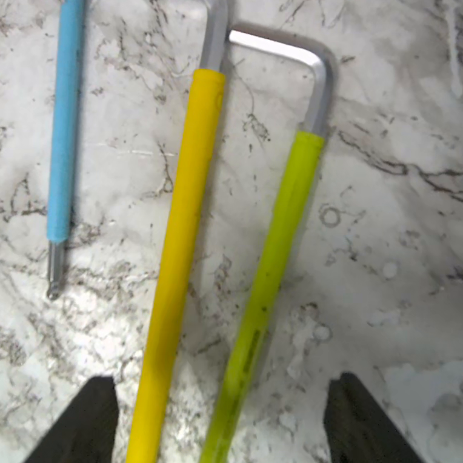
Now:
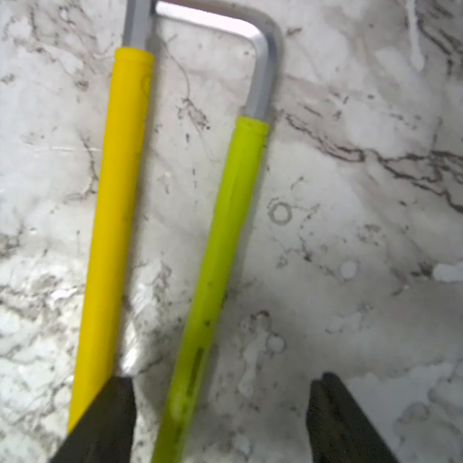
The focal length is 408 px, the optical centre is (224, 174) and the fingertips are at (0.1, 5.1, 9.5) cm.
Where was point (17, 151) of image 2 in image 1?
[102, 153]
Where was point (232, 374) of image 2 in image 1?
[282, 358]
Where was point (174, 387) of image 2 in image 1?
[232, 365]
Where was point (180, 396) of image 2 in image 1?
[237, 373]
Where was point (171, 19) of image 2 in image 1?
[241, 45]
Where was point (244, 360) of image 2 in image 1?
[293, 345]
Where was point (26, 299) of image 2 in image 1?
[104, 281]
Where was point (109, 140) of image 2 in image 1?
[185, 147]
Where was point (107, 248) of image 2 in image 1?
[178, 241]
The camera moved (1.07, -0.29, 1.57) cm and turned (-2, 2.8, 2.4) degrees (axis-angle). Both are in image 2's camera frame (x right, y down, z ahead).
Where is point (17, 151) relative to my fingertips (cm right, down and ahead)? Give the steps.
Match in image 1: (102, 153)
Lens distortion: small
Corrected for the turn = (102, 153) rotated by (2, -2.8, -2.4) degrees = (79, 144)
Shift in x = 79 - 17 = 62 px
Pixels from centre = 79 - 224 = -145 px
Depth = (focal length × move right - pixels from centre × move ahead) / shift = (408 × 1.07 - (-145) × 1.57) / 62 = (436.56 - (-227.65)) / 62 = 664.21 / 62 = 10.7 cm
Right of the camera = (x - centre x) × depth / focal length = (17 - 224) × 10.7 / 408 = -5.4 cm
Down from the camera = (y - centre y) × depth / focal length = (151 - 174) × 10.7 / 408 = -0.6 cm
Offset = (right, down, depth) - fingertips = (-5.4, -0.6, 10.7) - (0.1, 5.1, 9.5) = (-5.5, -5.7, 1.2) cm
Between the fingers? no
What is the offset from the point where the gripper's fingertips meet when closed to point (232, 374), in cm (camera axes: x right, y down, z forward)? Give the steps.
Match in image 1: (282, 358)
Lens distortion: small
Corrected for the turn = (282, 358) rotated by (2, -2.8, -2.4) degrees = (268, 338)
Shift in x = 268 - 232 = 36 px
Pixels from centre = 268 - 224 = 44 px
Depth = (focal length × move right - pixels from centre × move ahead) / shift = (408 × 1.07 - 44 × 1.57) / 36 = (436.56 - 69.08) / 36 = 367.48 / 36 = 10.2 cm
Right of the camera ≈ 0.2 cm
Down from the camera ≈ 4.7 cm
Offset = (right, down, depth) - fingertips = (0.2, 4.7, 10.2) - (0.1, 5.1, 9.5) = (0.1, -0.4, 0.7) cm
Between the fingers? maybe
